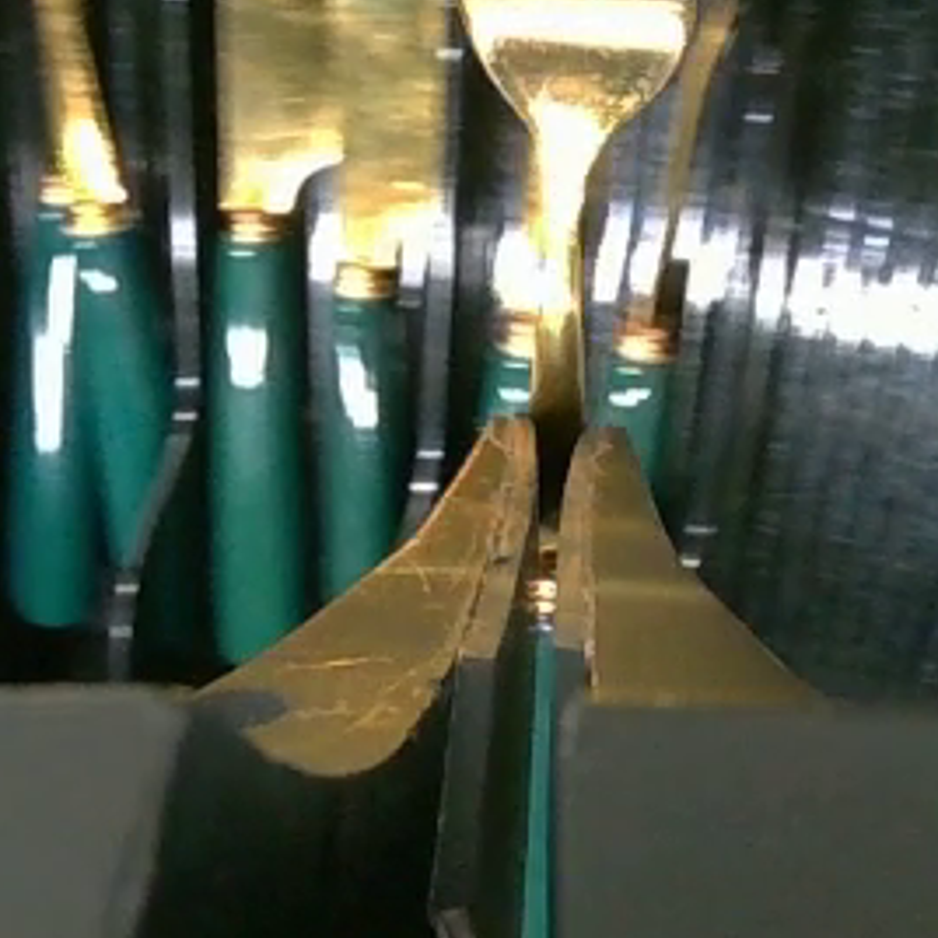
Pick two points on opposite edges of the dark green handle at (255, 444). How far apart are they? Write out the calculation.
Real size ≈ 1.4 cm
Edges: (212, 446), (303, 443)
Size in pixels = √((303 − 212)² + (446 − 443)²) = 91 px
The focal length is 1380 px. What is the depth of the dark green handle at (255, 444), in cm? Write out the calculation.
Depth = focal length × real size ÷ size in pixels = 1380 × 1.4 ÷ 91 = 21.2 cm
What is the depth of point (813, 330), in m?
0.190
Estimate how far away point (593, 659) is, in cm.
8.2
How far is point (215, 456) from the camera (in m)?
0.219
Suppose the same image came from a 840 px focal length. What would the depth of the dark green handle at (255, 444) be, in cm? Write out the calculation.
Depth = focal length × real size ÷ size in pixels = 840 × 1.4 ÷ 91 = 12.9 cm
